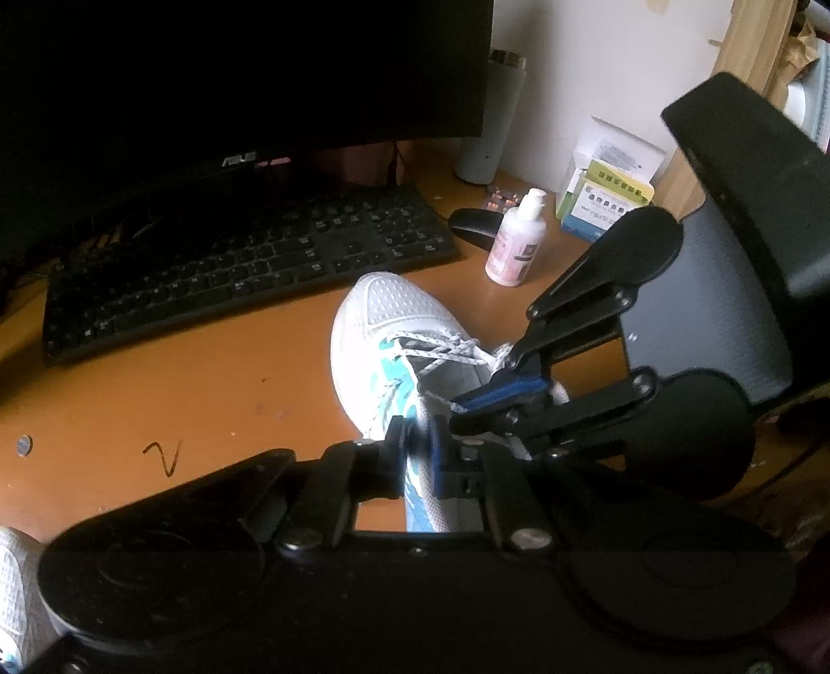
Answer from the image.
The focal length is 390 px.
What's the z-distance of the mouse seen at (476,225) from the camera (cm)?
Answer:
I'd say 43.2cm.
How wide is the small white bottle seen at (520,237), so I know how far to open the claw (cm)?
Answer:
About 4.4cm, judging by the image.
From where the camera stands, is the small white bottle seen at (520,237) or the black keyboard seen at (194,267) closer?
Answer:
The black keyboard.
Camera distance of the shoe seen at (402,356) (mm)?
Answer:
213mm or so.
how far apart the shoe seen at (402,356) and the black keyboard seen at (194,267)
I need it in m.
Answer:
Close to 0.226m.
